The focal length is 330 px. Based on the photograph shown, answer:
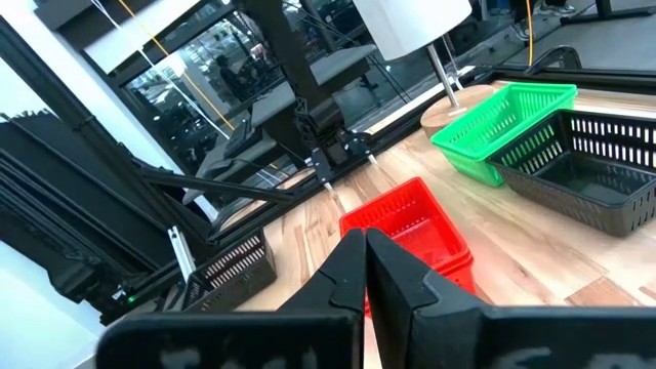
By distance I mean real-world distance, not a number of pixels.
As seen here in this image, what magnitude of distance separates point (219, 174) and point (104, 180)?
2171 millimetres

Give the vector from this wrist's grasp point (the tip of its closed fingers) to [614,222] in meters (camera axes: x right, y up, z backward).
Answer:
(0.224, -0.014, -0.163)

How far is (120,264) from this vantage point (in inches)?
101.57

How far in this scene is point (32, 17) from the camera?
2.776 m

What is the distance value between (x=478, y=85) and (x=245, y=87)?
3169 millimetres

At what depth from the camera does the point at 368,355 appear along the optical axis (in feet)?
1.060

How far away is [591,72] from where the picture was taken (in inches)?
19.12

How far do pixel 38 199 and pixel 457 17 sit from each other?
2.889 metres

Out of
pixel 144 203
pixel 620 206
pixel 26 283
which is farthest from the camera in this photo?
pixel 26 283

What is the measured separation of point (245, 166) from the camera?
1.033 meters

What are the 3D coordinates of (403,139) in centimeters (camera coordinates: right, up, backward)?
(14.8, 9.3, -69.4)

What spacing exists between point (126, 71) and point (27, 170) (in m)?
1.398

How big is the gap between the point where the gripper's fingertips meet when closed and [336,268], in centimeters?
3.6

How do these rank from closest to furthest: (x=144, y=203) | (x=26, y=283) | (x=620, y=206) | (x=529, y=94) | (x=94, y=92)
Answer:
(x=620, y=206)
(x=529, y=94)
(x=144, y=203)
(x=26, y=283)
(x=94, y=92)

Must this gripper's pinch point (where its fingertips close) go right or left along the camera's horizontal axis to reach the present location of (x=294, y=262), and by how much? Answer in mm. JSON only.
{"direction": "left", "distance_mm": 72}

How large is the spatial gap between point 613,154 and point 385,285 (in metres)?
0.396

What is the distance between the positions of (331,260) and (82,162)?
3146 mm

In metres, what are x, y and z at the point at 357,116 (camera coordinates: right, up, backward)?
(0.260, 0.726, -3.540)

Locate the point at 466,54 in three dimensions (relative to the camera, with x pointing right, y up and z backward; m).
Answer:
(1.342, 1.296, -3.290)

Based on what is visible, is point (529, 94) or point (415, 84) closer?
point (529, 94)

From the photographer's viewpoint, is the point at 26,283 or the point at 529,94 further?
the point at 26,283

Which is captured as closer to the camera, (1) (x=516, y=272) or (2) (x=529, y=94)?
(1) (x=516, y=272)

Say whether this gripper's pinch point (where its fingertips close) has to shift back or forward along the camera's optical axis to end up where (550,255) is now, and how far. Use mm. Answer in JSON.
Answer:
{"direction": "forward", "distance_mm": 196}

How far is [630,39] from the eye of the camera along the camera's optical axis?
2.170m

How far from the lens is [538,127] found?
0.387 metres

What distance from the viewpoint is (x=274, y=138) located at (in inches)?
41.16

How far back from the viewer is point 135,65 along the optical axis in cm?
317.6
